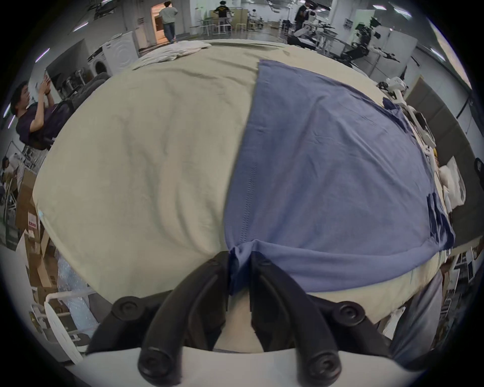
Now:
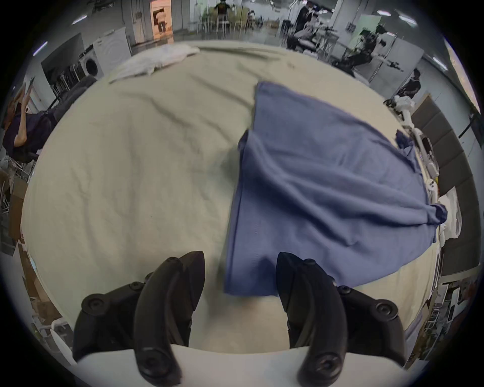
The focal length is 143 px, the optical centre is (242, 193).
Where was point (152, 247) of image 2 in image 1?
[189, 124]
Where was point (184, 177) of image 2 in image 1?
[215, 95]
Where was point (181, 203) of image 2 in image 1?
[213, 104]
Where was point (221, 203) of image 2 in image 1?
[240, 102]
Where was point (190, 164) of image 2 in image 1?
[219, 90]
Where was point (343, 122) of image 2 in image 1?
[327, 82]
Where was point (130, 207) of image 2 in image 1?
[173, 110]
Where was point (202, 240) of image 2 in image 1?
[228, 116]
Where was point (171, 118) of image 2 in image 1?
[201, 76]
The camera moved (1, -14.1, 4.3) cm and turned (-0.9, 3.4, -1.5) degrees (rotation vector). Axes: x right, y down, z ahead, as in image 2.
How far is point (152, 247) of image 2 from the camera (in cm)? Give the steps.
In image 1: (189, 124)
Lens distortion: too large to triangulate
Depth ≈ 10.9 cm
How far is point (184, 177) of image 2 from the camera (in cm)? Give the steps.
In image 1: (215, 95)
Lens distortion: too large to triangulate
Depth ≈ 13.8 cm
